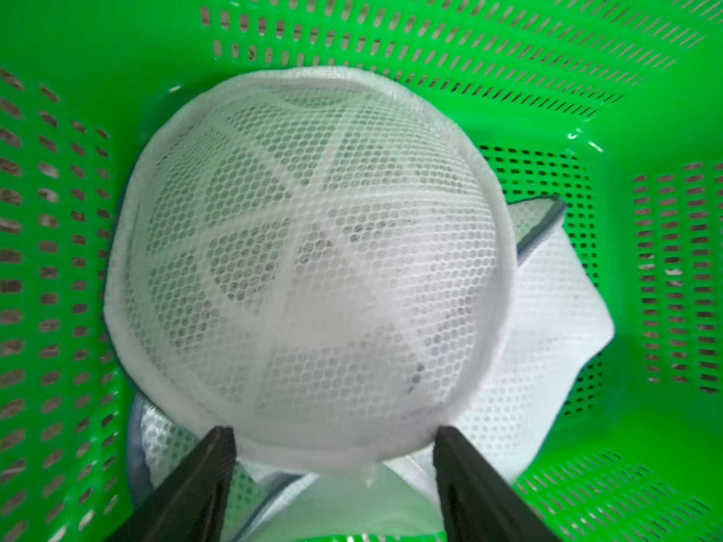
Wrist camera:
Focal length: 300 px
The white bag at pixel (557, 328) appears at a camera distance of thirteen centimetres.
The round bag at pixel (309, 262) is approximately fourteen centimetres in width.
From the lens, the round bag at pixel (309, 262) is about nine centimetres away.
